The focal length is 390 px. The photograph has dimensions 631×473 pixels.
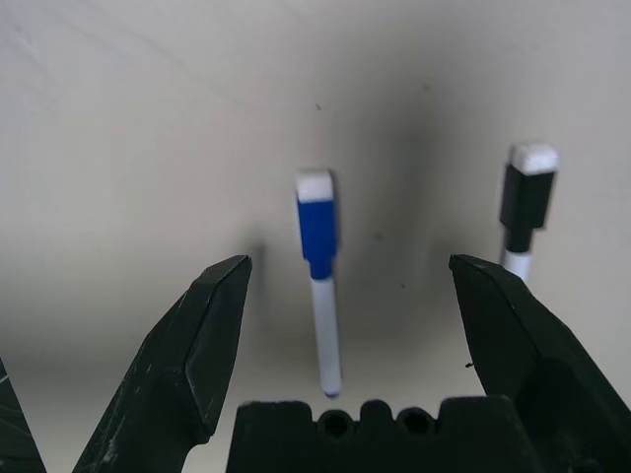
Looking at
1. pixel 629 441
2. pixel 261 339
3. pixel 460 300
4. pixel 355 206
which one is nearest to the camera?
pixel 629 441

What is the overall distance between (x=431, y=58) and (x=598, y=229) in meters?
0.097

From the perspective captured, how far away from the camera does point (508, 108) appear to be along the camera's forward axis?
0.123 meters

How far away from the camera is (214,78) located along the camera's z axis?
11.4 cm

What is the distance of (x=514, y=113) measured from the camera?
0.407 feet

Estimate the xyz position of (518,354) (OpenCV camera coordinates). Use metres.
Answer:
(0.045, 0.026, 0.084)

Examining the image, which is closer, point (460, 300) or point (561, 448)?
point (561, 448)

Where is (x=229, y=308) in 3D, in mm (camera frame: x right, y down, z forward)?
(-21, 19, 102)

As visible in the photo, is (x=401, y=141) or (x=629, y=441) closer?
(x=629, y=441)

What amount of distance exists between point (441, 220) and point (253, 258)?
2.81 inches

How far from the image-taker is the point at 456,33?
0.365 ft

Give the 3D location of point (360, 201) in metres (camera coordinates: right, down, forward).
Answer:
(0.018, -0.012, 0.137)

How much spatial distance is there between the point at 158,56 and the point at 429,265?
119mm

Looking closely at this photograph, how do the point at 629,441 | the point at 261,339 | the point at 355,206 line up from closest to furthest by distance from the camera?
the point at 629,441
the point at 355,206
the point at 261,339

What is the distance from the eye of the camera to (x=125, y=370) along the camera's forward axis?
174mm

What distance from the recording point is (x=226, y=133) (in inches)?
4.82

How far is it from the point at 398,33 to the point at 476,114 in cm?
3.7

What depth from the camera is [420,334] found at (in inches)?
6.77

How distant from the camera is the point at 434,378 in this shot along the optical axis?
187mm

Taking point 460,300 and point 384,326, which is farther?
point 384,326

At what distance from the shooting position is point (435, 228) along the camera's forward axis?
5.69 inches

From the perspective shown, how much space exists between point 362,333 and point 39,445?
0.176 m

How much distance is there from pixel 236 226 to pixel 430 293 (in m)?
0.084
